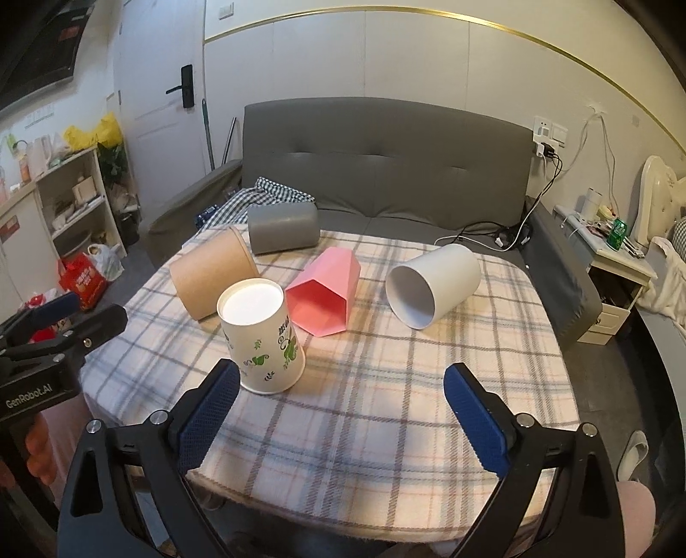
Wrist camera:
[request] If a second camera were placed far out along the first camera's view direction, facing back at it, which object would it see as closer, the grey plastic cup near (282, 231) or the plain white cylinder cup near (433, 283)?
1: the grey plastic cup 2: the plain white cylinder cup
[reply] 1
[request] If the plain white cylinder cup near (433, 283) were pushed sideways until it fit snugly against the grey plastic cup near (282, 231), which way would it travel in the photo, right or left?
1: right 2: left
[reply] 2
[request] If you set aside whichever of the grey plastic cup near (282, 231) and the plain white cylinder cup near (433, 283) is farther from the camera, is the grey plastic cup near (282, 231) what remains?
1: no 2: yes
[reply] 1
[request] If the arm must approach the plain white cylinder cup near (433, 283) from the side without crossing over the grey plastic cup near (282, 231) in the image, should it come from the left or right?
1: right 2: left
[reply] 1
